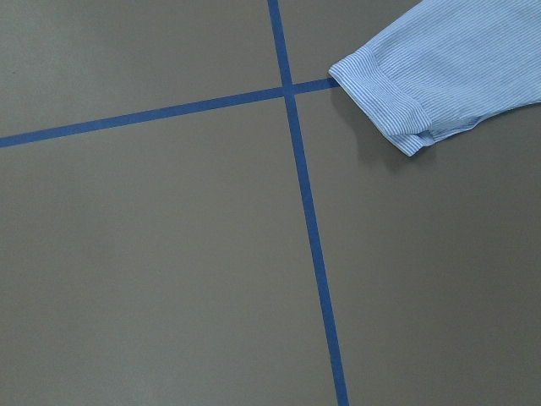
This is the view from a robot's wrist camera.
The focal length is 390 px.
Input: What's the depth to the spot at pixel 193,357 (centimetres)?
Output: 36.9 centimetres
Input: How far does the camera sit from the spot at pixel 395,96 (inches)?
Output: 14.1 inches
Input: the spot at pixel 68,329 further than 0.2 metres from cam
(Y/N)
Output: Y
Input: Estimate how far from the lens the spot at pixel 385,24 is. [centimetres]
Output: 37.6 centimetres
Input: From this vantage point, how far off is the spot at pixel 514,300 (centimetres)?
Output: 36.0 centimetres
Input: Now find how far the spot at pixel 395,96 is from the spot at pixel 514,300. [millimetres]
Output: 217 millimetres
